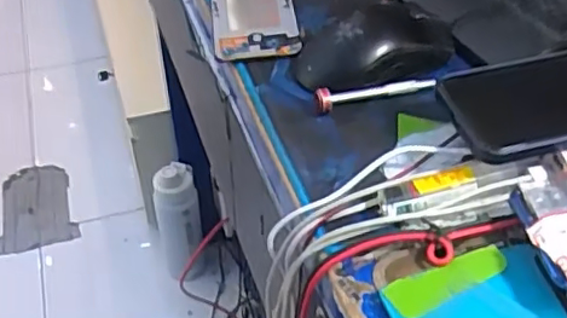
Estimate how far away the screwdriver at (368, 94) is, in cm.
50.0
